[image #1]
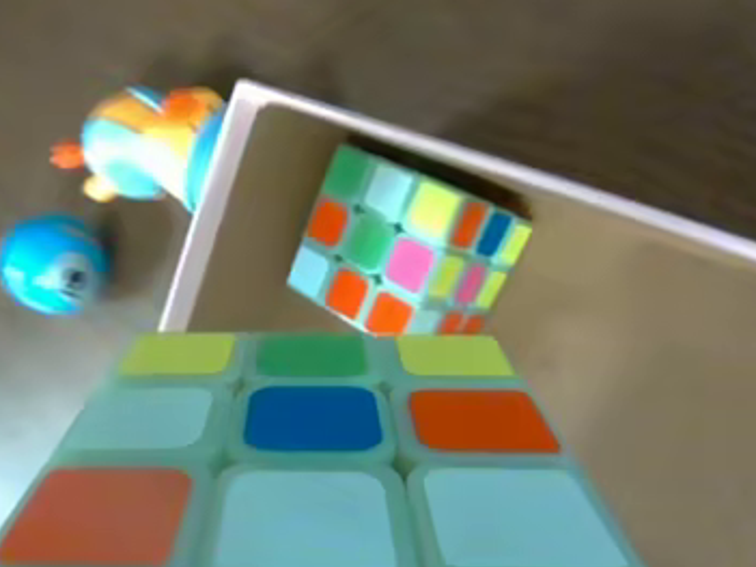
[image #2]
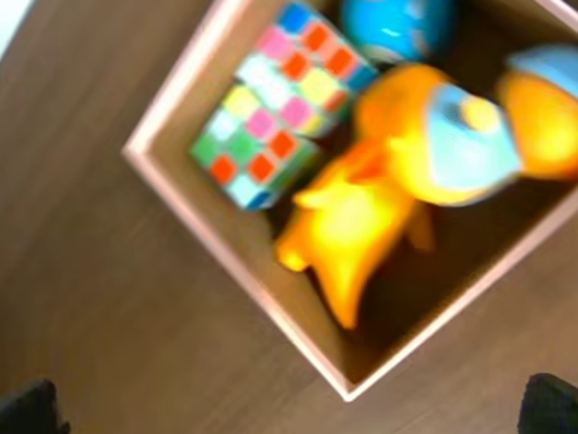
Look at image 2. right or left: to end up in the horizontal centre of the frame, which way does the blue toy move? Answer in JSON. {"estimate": "left"}
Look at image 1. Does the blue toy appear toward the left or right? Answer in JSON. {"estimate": "left"}
